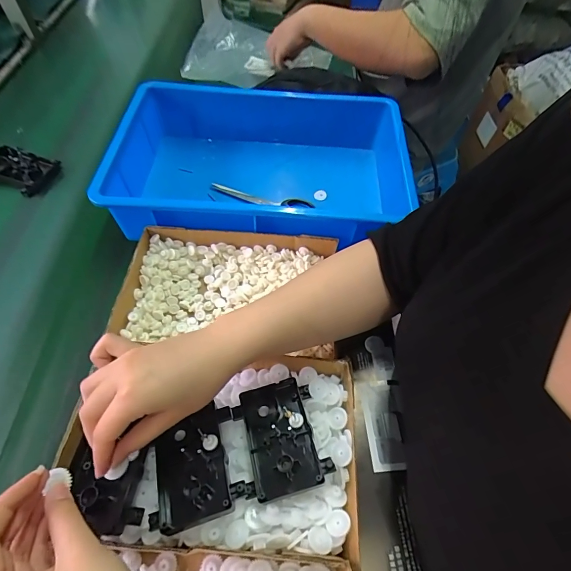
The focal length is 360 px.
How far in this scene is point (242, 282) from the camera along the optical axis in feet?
1.560

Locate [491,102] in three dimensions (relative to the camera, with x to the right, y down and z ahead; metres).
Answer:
(0.701, -0.625, 1.223)

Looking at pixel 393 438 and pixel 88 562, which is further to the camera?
pixel 393 438

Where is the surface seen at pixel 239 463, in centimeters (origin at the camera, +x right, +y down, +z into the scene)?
(-4.5, 17.2, 34.4)

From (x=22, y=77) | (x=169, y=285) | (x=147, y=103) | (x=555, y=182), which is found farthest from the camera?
(x=22, y=77)

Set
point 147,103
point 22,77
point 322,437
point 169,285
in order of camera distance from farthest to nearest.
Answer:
point 22,77 > point 147,103 > point 169,285 > point 322,437

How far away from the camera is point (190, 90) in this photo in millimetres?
558

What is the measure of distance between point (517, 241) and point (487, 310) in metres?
0.048

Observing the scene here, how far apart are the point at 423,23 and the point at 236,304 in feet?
1.581

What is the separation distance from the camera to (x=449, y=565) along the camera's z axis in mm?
327

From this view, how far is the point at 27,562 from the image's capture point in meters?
0.243

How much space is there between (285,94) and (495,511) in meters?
0.599

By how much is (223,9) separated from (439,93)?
0.510 m

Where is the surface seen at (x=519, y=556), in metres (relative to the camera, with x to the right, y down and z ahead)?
(0.212, 0.246, 0.321)

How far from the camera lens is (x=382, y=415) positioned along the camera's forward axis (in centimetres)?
39.5

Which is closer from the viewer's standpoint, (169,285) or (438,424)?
(438,424)

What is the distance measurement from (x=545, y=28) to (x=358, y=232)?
1.754 m

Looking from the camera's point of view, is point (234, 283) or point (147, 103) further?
point (147, 103)

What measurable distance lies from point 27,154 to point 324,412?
1.955 ft

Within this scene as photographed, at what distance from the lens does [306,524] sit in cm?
30.8

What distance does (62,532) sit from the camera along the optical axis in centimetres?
22.7

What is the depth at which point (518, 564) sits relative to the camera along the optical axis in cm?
31.6

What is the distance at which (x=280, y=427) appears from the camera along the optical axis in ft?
1.148
